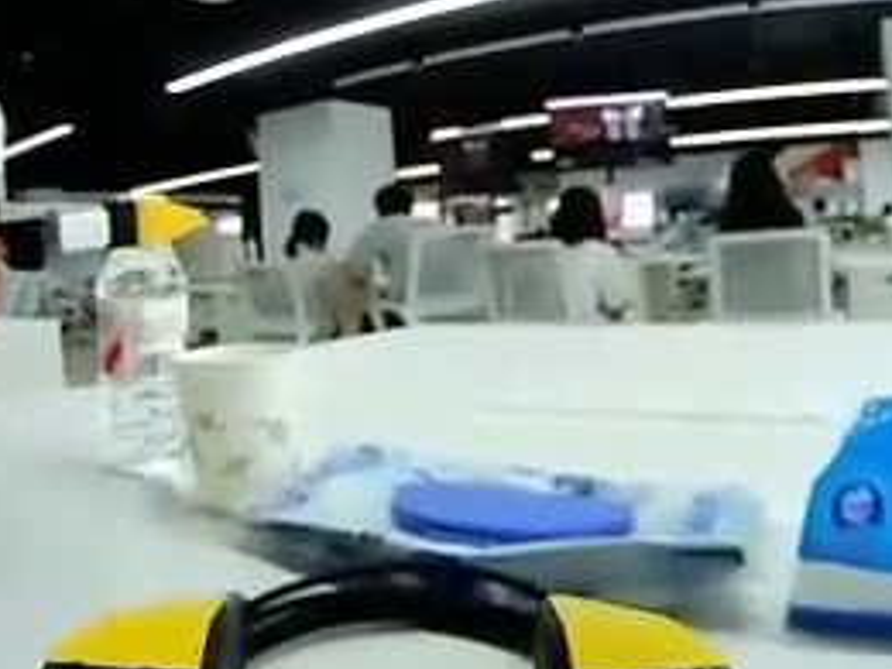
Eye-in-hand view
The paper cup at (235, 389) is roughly 0.057 meters across.
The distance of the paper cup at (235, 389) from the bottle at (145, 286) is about 0.120 meters.
